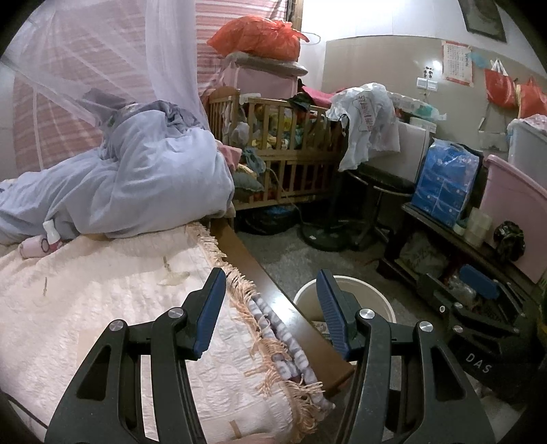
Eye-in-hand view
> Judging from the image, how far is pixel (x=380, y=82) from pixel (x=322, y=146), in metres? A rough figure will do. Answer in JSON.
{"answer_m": 0.92}
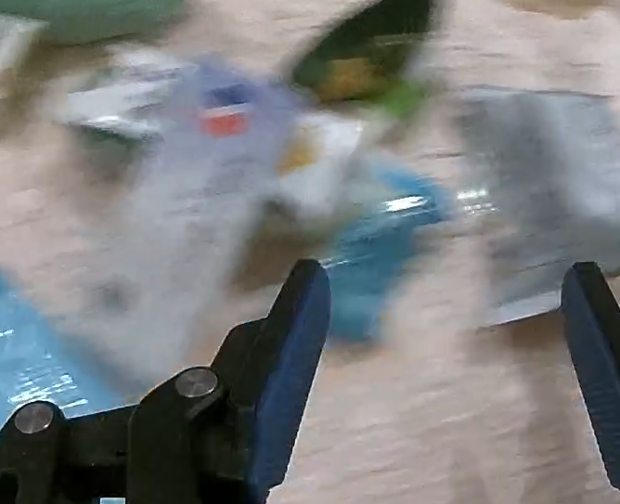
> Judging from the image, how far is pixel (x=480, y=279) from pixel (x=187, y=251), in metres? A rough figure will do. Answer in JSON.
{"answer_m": 0.12}
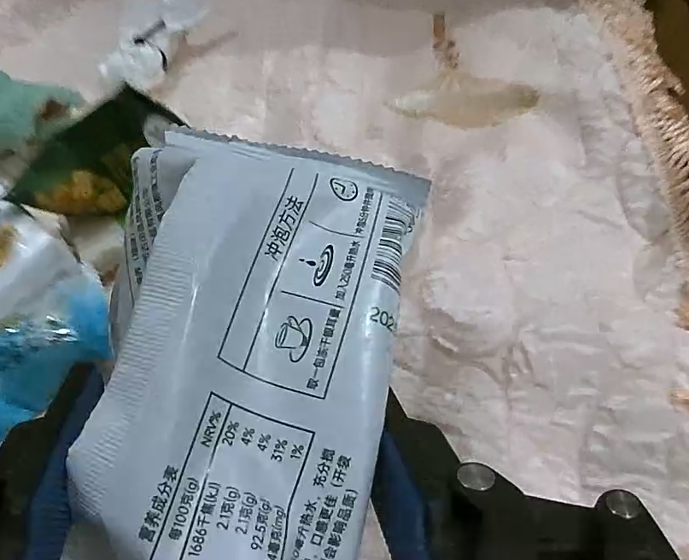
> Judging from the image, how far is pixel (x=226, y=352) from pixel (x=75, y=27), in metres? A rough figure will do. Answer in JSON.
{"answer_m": 0.41}
